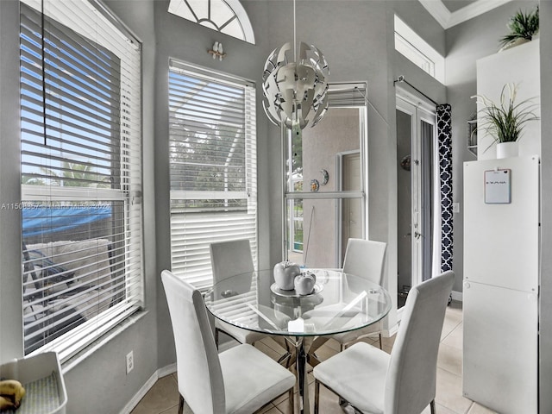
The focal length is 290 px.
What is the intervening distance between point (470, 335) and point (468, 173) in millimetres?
1076

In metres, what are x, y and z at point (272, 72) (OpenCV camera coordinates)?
(-0.02, -0.70, 1.50)

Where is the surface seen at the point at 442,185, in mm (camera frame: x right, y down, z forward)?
(2122, -270, 3709)

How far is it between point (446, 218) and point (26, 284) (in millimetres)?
4055

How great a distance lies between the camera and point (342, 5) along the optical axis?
2809 millimetres

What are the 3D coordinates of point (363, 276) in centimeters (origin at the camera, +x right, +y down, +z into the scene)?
(74, 59, 245)

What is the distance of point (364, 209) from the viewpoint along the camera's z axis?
2.88 meters

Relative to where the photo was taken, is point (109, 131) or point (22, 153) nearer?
point (22, 153)

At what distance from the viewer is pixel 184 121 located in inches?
93.7

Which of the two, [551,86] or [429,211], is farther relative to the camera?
[429,211]

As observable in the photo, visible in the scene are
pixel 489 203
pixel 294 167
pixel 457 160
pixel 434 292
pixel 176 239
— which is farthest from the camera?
pixel 457 160

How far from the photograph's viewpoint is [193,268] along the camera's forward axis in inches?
98.2

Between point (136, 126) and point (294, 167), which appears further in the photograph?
point (294, 167)

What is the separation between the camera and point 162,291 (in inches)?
89.2

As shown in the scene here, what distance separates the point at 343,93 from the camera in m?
2.83

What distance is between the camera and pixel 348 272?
101 inches

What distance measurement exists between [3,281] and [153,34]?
6.23ft

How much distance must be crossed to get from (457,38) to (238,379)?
14.9 ft

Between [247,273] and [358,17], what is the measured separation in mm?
2615

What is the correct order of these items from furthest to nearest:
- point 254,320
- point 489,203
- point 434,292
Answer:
point 489,203 → point 254,320 → point 434,292

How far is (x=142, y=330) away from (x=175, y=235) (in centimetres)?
72

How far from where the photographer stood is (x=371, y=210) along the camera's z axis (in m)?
2.84

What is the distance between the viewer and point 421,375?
1.31m
